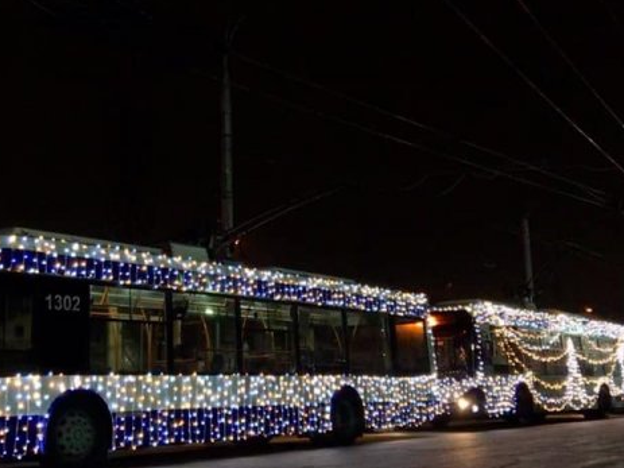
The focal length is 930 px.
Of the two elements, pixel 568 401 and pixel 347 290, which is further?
pixel 568 401

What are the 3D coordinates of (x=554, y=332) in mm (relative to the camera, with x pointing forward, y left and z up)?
(28888, -7377, -2999)

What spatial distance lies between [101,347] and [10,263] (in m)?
1.88

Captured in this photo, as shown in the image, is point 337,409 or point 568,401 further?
point 568,401

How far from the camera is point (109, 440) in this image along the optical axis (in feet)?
42.1

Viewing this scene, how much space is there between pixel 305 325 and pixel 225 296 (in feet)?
7.10

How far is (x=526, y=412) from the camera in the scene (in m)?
26.1

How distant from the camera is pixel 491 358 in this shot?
25.0 m

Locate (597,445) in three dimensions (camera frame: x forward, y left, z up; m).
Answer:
(14.08, -4.21, -3.13)

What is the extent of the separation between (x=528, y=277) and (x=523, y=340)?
30.1 feet

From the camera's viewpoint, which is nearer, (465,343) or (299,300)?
(299,300)

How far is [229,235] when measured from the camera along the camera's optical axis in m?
18.7

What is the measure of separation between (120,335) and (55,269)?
149 cm

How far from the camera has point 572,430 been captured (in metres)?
18.5

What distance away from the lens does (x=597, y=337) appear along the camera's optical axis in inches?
1251

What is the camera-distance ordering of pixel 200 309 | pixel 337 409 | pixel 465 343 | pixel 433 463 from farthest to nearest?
pixel 465 343
pixel 337 409
pixel 200 309
pixel 433 463

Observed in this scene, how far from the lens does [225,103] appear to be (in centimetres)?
1889

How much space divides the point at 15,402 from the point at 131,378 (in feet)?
6.62

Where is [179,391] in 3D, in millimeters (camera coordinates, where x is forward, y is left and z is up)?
(14046, 2011, -2402)

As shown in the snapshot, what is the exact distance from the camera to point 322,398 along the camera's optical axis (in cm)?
1701

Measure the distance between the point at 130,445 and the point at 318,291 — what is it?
5.55 meters

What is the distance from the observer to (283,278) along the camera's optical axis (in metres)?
16.8

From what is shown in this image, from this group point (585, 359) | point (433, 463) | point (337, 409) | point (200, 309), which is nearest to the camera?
point (433, 463)
